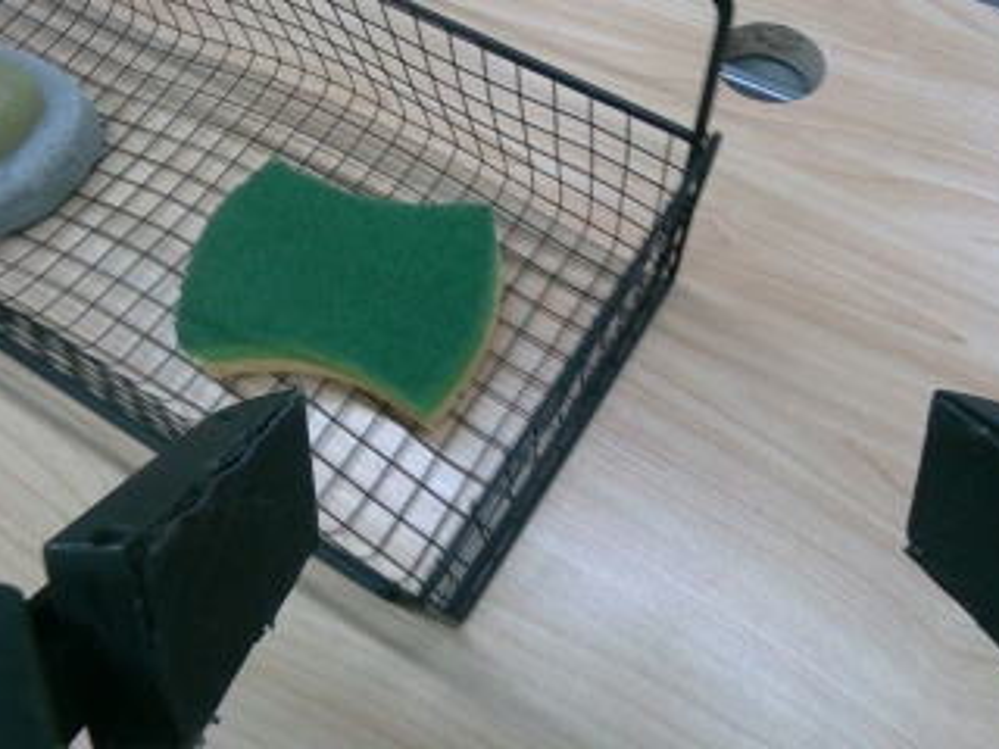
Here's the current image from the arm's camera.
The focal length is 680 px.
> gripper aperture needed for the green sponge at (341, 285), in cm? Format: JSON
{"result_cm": 6.3}
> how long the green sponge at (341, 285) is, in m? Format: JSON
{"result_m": 0.102}
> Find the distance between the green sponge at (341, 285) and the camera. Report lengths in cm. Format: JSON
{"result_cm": 21.9}
